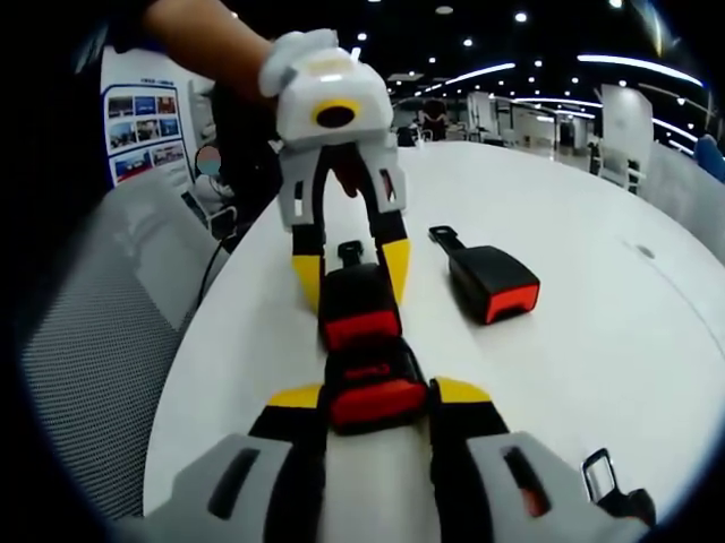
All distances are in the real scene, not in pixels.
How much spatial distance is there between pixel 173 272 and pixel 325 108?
0.251 m

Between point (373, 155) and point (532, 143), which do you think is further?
point (532, 143)

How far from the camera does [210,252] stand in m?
0.288

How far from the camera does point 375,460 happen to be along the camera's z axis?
0.092m

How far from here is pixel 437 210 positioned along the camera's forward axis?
33.4 centimetres

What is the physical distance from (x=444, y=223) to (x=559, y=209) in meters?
0.231

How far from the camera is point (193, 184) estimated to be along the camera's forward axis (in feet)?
4.923

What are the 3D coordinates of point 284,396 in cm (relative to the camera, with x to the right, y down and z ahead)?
(-3.6, 4.9, 8.6)

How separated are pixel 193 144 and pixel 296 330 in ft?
7.996

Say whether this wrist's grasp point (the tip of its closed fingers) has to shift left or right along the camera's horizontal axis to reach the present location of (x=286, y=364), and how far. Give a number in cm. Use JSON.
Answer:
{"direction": "left", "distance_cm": 6.2}

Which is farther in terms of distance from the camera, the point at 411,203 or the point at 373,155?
the point at 411,203

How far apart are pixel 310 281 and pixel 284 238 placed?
0.614 feet

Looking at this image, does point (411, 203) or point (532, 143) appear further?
point (532, 143)

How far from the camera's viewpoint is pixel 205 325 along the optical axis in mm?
192

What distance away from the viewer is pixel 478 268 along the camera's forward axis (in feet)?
0.524

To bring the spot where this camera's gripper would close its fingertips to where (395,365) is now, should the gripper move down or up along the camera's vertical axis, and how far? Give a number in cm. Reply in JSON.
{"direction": "up", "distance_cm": 1.9}

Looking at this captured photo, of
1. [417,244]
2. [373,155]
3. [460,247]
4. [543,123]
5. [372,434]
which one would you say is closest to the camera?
[372,434]

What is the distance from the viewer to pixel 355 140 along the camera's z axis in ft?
0.490

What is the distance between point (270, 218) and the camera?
42.9 cm

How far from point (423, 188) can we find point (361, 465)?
45.5 centimetres

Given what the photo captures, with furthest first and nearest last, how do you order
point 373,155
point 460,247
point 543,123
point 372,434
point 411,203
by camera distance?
point 543,123 → point 411,203 → point 460,247 → point 373,155 → point 372,434

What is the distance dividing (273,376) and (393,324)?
0.088m

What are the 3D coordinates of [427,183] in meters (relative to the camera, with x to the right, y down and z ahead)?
(0.118, -0.201, 0.470)

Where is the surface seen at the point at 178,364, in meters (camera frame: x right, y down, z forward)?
(-0.172, 0.077, 0.151)

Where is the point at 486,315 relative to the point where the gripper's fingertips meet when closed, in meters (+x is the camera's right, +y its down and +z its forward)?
(0.071, -0.038, 0.018)

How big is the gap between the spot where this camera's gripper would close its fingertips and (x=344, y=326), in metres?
0.041

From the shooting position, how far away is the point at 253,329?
7.15 inches
